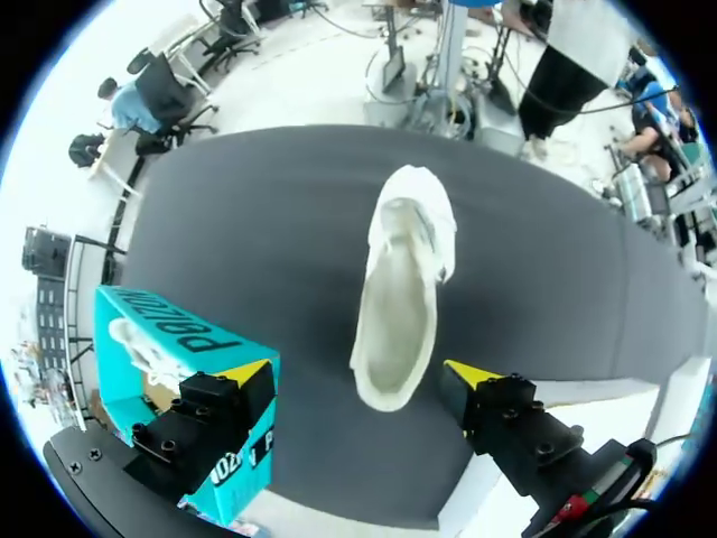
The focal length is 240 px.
The span of the white shoe from edge to edge is 7 cm.
Measured point to point, the white shoe seen at column 404, row 281 and the shoebox seen at column 168, row 349 are 26 cm apart.
